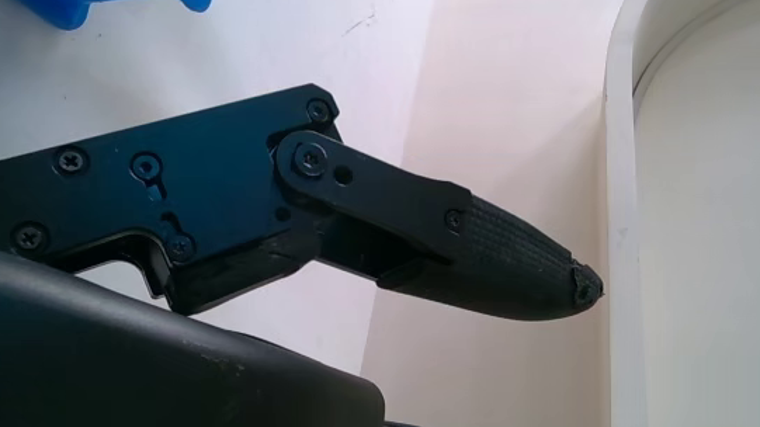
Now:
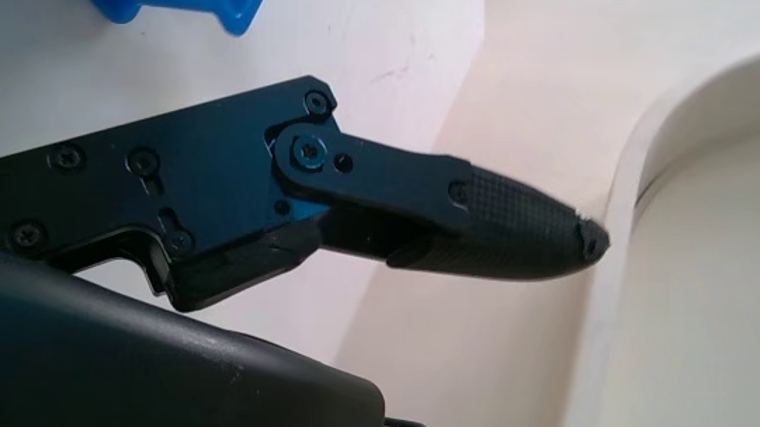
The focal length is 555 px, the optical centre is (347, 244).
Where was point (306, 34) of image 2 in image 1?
[265, 0]
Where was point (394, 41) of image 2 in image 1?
out of view
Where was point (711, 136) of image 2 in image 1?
[695, 20]
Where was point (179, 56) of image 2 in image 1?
[140, 51]
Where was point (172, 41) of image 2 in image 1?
[129, 36]
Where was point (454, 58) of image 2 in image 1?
out of view
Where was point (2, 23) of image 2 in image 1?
out of view
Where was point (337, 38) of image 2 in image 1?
out of view
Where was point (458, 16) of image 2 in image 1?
out of view
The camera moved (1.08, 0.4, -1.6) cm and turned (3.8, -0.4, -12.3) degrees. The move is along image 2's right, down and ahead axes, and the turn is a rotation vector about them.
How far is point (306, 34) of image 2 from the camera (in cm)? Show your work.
In image 1: (265, 0)
Lens distortion: small
Corrected for the turn = (265, 0) rotated by (-3.8, 0.4, 12.3) degrees = (320, 32)
Disparity in x = 320 − 306 = 14 px
Pixels from centre = 320 − 347 = -27 px
Depth = (focal length × move right − pixels from centre × move ahead) / disparity = (555 × 1.08 − (-27) × (-1.6)) / 14 = (599.4 − 43.2) / 14 = 556.2 / 14 = 39.7 cm
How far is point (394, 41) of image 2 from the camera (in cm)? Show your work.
In image 1: out of view, so can't triangulate
Estimated depth ≈ 53.4 cm
